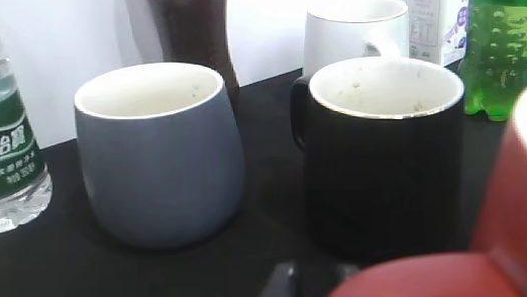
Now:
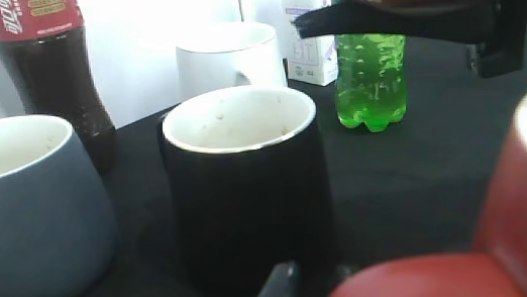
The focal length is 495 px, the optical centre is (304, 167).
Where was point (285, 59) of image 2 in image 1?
hidden
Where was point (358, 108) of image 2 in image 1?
[480, 94]
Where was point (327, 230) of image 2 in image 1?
[453, 211]
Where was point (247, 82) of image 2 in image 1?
[378, 54]
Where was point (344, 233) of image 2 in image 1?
[464, 218]
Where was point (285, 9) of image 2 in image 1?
out of view
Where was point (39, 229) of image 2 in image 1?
[187, 169]
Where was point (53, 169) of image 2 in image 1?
[205, 115]
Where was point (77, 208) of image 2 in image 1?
[219, 155]
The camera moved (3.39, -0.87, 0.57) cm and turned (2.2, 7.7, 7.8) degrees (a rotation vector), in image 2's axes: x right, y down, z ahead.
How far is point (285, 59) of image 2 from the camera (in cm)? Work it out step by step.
Match in image 1: hidden, so can't triangulate
Depth ≈ 53.9 cm
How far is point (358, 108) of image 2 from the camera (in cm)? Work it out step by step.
Match in image 1: (480, 94)
Lens distortion: small
Corrected for the turn = (480, 94) rotated by (-2.2, -7.7, -7.8) degrees = (398, 98)
Shift in x = 398 - 358 = 40 px
Pixels from centre = 398 - 304 = 94 px
Depth = (focal length · move right - pixels from centre · move ahead) / shift = (495 · 3.39 - 94 · 0.57) / 40 = (1678.05 - 53.58) / 40 = 1624.47 / 40 = 40.6 cm
